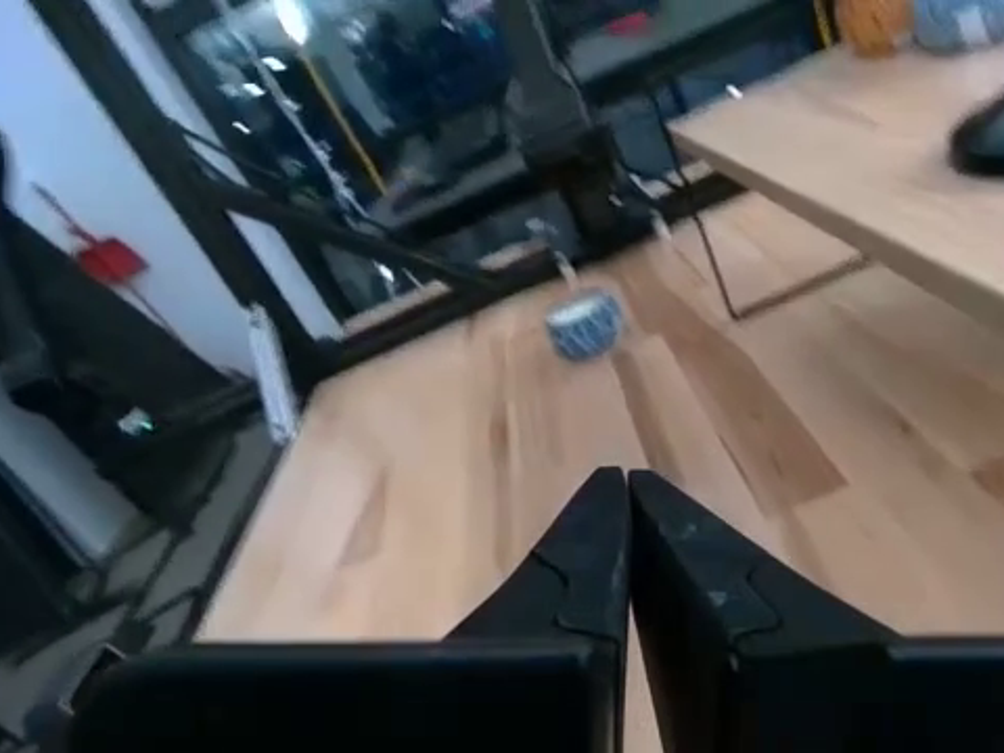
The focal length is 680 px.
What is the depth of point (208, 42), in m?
3.365
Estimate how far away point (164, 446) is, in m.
0.783
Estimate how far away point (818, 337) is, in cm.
43.8
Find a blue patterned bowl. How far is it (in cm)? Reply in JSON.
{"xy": [584, 323], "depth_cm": 53.4}
